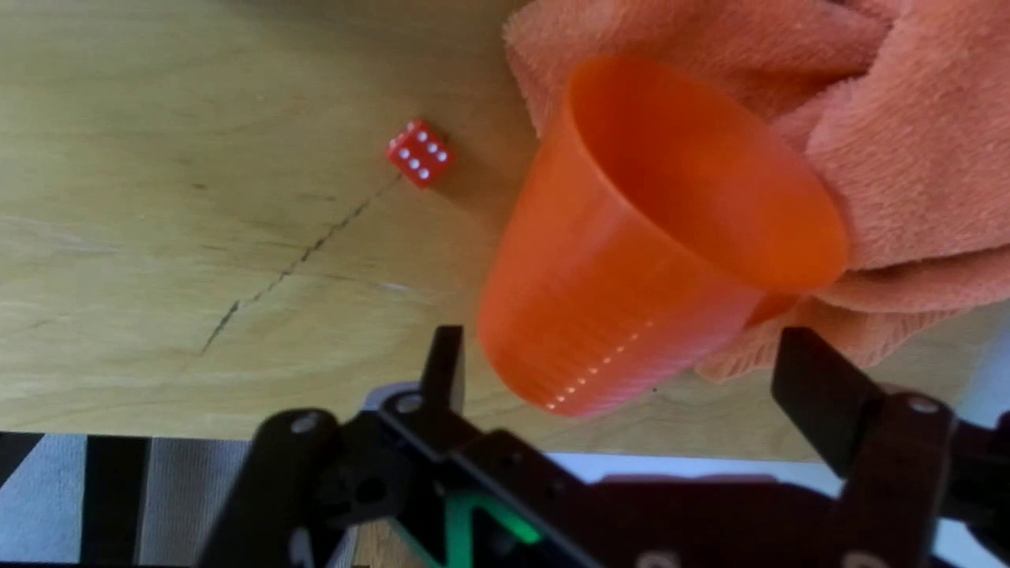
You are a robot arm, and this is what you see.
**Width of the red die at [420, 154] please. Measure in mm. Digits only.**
17

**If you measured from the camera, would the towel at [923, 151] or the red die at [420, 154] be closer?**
towel

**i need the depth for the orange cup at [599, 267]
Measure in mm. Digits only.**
123

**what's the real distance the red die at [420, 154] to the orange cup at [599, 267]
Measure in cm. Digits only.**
7.3

